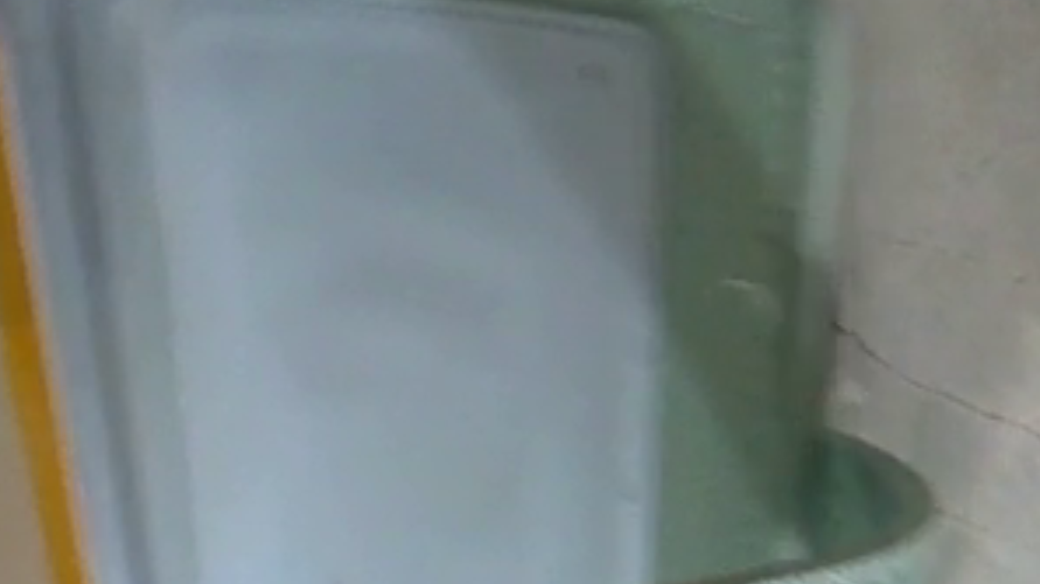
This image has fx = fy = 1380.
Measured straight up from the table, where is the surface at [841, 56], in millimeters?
0
